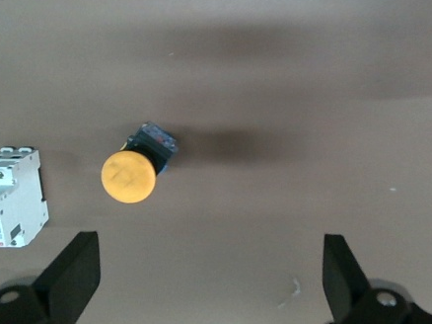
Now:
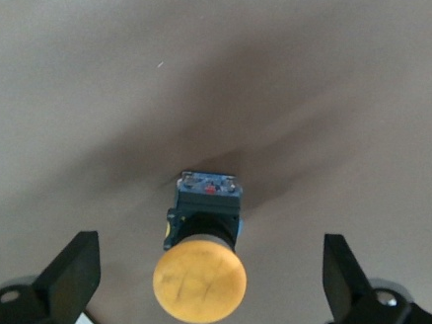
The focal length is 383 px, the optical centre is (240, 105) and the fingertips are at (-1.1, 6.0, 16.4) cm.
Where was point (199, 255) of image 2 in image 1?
[137, 161]
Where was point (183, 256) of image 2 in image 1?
[128, 157]
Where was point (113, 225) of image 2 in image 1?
[90, 131]
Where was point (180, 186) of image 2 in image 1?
[143, 127]
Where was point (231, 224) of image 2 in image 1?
[160, 163]
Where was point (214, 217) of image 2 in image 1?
[153, 153]
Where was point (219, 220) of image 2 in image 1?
[155, 156]
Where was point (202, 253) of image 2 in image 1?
[139, 161]
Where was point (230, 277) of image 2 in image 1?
[145, 181]
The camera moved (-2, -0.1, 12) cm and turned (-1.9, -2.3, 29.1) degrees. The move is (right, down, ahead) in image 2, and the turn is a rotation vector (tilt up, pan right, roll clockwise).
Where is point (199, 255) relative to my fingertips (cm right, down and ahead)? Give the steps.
Same point in image 1: (137, 161)
Lens distortion: small
Without the rotation = (137, 161) rotated by (1.9, 2.3, -29.1) degrees = (190, 187)
Shift in y = 187 − 255 = -68 px
Pixels from centre = 187 − 105 = 82 px
Depth = (focal length × move down − pixels from centre × move ahead) / shift = (383 × (-0.1) − 82 × 12) / (-68) = (-38.3 − 984) / (-68) = -1022.3 / (-68) = 15.0 cm
Right of the camera = (x − centre x) × depth / focal length = (199 − 240) × 15.0 / 383 = -1.6 cm
Down from the camera = (y − centre y) × depth / focal length = (255 − 105) × 15.0 / 383 = 5.9 cm
Offset = (right, down, depth) − fingertips = (-1.6, 5.9, 15.0) − (-1.1, 6.0, 16.4) = (-0.5, -0.1, -1.4) cm
Would the fingertips close on that exact spot? yes
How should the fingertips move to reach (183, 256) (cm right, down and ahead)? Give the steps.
Same point in image 1: (128, 157)
Lens distortion: small
Without the rotation = (128, 157) rotated by (1.9, 2.3, -29.1) degrees = (180, 188)
Shift in y = 188 − 256 = -68 px
Pixels from centre = 188 − 105 = 83 px
Depth = (focal length × move down − pixels from centre × move ahead) / shift = (383 × (-0.1) − 83 × 12) / (-68) = (-38.3 − 996) / (-68) = -1034.3 / (-68) = 15.2 cm
Right of the camera = (x − centre x) × depth / focal length = (183 − 240) × 15.2 / 383 = -2.3 cm
Down from the camera = (y − centre y) × depth / focal length = (256 − 105) × 15.2 / 383 = 6.0 cm
Offset = (right, down, depth) − fingertips = (-2.3, 6.0, 15.2) − (-1.1, 6.0, 16.4) = (-1.2, 0.0, -1.2) cm
Would the fingertips close on that exact spot? yes
